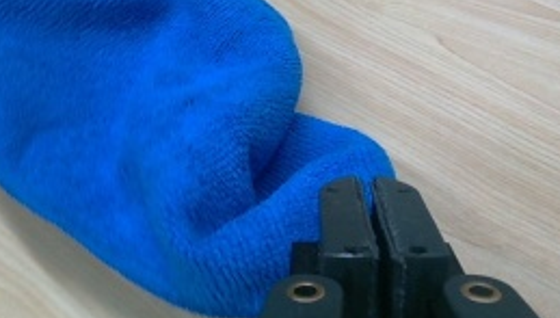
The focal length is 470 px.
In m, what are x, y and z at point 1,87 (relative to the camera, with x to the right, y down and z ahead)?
(-0.102, -0.026, 0.183)

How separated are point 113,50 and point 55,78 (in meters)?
0.024

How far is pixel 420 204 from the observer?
0.094 m

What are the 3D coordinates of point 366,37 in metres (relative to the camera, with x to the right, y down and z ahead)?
(0.047, -0.064, 0.250)

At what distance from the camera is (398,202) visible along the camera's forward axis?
0.095m

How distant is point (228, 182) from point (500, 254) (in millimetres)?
100

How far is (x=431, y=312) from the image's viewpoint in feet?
0.240

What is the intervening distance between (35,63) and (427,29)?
0.183 meters

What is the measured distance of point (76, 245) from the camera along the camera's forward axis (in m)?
0.194

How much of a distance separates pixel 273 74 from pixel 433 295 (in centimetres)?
12.1

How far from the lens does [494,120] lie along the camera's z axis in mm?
201

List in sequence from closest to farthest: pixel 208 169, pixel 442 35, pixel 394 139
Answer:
pixel 208 169
pixel 394 139
pixel 442 35

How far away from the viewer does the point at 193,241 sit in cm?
13.1

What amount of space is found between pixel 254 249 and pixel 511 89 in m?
0.153

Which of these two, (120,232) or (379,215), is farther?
(120,232)

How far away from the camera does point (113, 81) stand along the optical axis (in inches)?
7.32

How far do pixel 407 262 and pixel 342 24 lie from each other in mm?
207

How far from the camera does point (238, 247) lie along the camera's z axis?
0.413 ft

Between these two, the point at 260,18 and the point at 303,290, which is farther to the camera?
the point at 260,18

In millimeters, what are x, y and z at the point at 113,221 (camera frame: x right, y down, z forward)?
(-53, 21, 156)

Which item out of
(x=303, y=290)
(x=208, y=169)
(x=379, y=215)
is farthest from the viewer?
(x=208, y=169)

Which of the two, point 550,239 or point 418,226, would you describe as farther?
point 550,239

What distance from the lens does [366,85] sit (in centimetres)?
22.7
